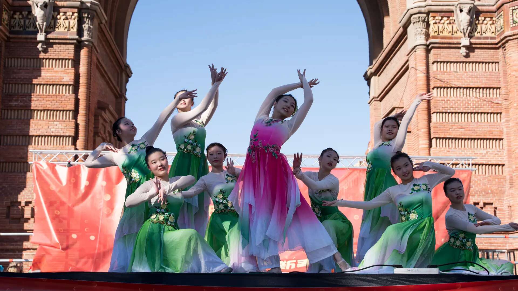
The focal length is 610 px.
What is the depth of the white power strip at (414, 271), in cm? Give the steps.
Endpoints: (393, 270), (439, 271)
Physical size ~ 36.0 cm
Size in the image = sqrt((439 - 393)**2 + (271 - 270)**2) = 46 px
Distance from the camera = focal length * physical size / size in the image = 610 * 36.0 / 46 = 477.4 cm
